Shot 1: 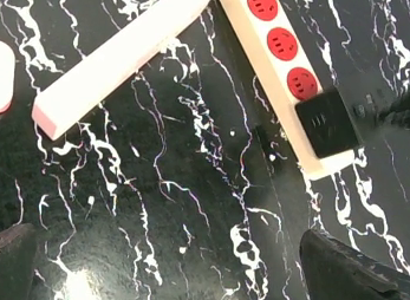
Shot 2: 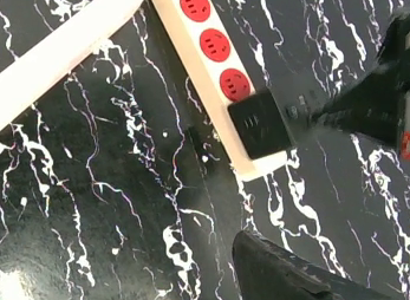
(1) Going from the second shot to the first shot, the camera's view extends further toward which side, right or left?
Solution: Left
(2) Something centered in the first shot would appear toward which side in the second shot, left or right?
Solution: Left
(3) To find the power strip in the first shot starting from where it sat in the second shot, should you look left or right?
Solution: Right
